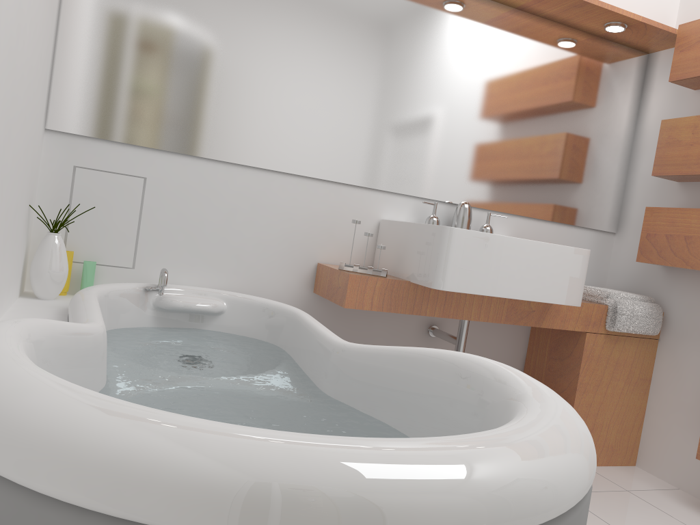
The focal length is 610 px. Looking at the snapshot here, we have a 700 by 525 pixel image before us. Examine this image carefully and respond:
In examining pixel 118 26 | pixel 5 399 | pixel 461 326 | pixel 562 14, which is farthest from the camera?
pixel 562 14

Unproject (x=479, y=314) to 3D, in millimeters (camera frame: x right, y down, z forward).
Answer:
(501, 200, 2345)

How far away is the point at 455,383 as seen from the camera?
1235 mm

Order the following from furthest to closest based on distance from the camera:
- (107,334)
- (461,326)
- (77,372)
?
1. (461,326)
2. (107,334)
3. (77,372)

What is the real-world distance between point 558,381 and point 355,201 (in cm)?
120

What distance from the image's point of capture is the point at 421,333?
8.77 ft

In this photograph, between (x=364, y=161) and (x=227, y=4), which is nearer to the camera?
(x=227, y=4)

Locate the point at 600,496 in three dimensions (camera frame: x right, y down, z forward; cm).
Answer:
(96, 89, 232)

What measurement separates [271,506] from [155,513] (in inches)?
4.0

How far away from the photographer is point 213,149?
2254 millimetres

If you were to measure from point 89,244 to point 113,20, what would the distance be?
0.78 meters

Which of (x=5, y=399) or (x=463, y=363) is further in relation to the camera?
(x=463, y=363)

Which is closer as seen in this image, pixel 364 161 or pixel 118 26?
pixel 118 26

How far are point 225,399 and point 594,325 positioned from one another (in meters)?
1.76

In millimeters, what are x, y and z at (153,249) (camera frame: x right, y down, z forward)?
(-720, -46, 2222)

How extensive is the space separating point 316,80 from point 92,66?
0.81 m

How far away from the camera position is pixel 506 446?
688 mm

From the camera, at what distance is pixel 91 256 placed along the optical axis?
2148 millimetres

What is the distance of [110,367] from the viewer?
1509mm

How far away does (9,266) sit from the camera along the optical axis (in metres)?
1.65

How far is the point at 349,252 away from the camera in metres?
2.51

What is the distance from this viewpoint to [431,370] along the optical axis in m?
1.31

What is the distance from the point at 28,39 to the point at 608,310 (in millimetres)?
2304
